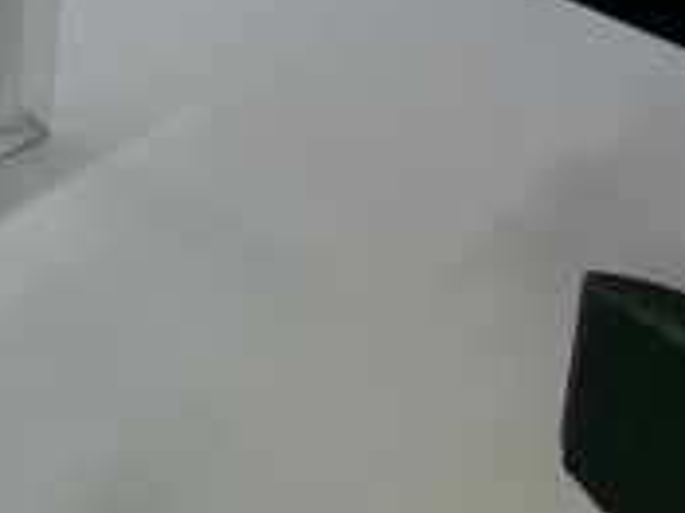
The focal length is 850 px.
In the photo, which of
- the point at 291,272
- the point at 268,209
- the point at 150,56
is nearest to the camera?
the point at 291,272

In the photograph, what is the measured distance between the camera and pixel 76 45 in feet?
1.199

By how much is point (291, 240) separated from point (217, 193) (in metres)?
0.034

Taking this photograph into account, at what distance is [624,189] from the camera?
0.388m

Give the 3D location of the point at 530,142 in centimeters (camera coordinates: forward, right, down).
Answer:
(39.8, 8.1, -5.1)

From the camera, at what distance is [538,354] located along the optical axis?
29.7 cm

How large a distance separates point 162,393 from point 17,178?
106 mm

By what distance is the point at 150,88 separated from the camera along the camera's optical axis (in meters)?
0.354

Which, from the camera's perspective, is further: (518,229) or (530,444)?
(518,229)

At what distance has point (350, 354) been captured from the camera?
0.272 meters

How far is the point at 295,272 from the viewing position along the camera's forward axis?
29.4 centimetres

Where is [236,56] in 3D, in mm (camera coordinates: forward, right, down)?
(391, -50, -92)

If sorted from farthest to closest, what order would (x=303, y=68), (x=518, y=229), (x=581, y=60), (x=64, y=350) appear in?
(x=581, y=60) > (x=303, y=68) > (x=518, y=229) > (x=64, y=350)

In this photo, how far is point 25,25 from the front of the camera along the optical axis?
0.871 feet

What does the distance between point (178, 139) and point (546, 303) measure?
15.1 centimetres

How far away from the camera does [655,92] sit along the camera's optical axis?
0.465 meters

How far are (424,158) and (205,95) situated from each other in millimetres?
96

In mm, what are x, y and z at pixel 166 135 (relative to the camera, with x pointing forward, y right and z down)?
(332, -70, -48)

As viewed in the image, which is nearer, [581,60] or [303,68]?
[303,68]

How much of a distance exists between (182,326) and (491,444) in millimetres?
99

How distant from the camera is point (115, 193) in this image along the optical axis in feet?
0.979

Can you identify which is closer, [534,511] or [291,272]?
[534,511]

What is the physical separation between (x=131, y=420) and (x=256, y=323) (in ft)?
0.187
